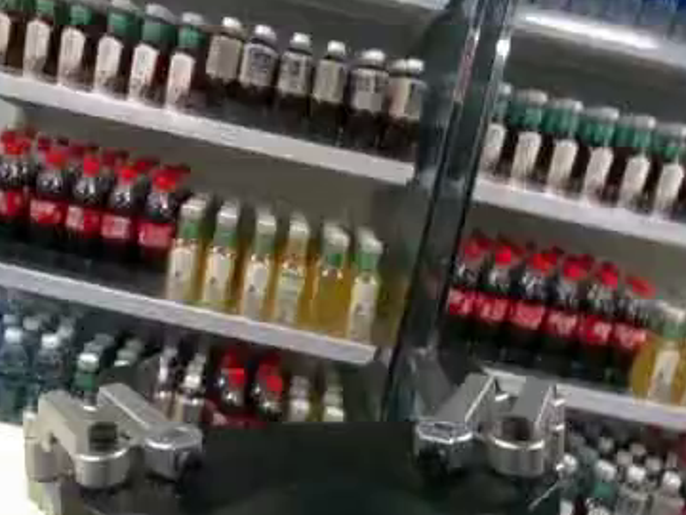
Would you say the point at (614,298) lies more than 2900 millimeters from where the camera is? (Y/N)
N
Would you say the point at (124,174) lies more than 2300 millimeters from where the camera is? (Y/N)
N
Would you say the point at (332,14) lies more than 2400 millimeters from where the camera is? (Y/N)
N
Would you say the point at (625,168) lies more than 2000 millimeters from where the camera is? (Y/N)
N
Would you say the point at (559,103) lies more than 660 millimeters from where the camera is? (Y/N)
Y
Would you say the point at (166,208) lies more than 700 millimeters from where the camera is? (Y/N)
Y
